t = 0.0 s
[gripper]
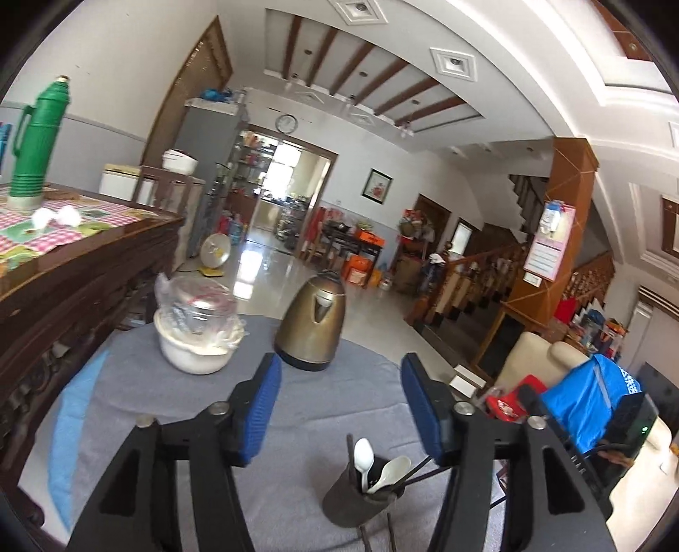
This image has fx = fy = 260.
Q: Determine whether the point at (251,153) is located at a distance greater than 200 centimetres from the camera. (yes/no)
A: yes
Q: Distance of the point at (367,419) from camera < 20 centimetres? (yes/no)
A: no
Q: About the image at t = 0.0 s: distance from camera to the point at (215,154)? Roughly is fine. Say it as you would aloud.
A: two hundred twenty-one centimetres
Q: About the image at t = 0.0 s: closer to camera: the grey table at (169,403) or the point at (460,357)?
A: the grey table at (169,403)
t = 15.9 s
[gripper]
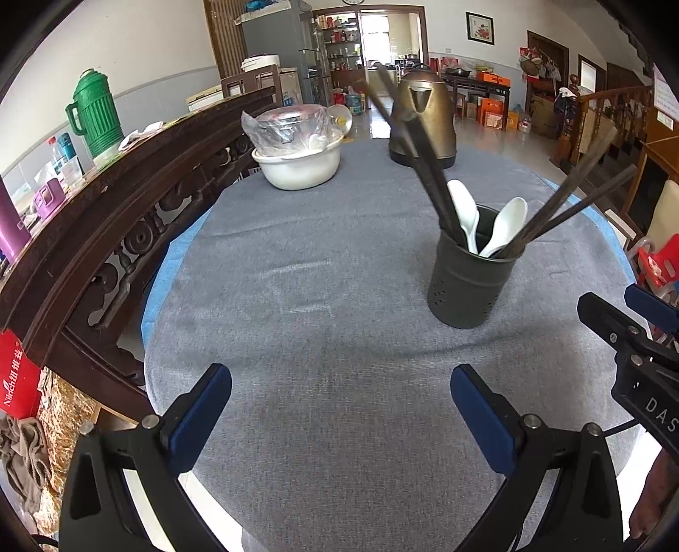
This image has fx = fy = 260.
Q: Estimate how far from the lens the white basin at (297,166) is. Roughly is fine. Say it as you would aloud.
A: forty-two centimetres
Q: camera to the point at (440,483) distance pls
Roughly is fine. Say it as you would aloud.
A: sixteen centimetres
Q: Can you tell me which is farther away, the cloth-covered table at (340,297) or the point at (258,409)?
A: the cloth-covered table at (340,297)
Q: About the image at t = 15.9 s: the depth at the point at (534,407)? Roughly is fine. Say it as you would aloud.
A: eighteen centimetres
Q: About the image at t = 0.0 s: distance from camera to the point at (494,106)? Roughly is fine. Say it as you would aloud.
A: one hundred seventy-six centimetres
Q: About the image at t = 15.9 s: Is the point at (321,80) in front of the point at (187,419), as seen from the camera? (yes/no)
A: no
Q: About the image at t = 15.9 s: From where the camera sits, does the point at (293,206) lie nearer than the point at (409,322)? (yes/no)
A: no
